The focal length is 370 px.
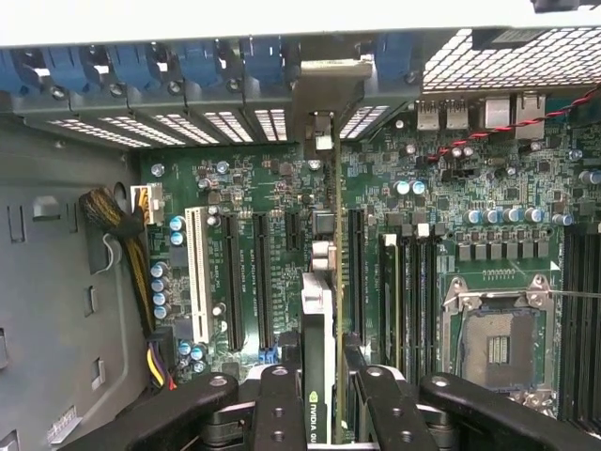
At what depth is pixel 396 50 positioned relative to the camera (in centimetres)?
11.2

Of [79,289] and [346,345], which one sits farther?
[79,289]

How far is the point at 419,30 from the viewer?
0.286ft

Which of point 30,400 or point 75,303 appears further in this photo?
point 75,303

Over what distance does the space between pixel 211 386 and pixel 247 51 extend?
0.097 m

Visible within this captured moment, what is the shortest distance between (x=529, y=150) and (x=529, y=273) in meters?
0.081

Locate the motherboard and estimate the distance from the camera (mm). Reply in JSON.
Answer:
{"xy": [235, 183], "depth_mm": 237}

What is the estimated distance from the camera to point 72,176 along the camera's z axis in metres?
0.173

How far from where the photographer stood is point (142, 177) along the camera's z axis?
0.774ft

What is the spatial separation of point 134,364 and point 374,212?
0.586 feet

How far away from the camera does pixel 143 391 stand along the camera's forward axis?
23.6cm

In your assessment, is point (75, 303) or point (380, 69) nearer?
point (380, 69)

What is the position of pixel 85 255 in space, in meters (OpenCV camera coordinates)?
(-0.106, 0.012, 0.183)

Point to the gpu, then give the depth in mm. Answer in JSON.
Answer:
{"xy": [317, 300], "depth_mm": 135}

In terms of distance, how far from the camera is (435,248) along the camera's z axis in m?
0.235

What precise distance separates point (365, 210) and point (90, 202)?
0.512ft

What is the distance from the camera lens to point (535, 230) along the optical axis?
0.792 ft

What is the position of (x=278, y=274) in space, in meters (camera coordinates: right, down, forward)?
(-0.014, 0.029, 0.242)

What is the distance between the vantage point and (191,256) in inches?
9.00
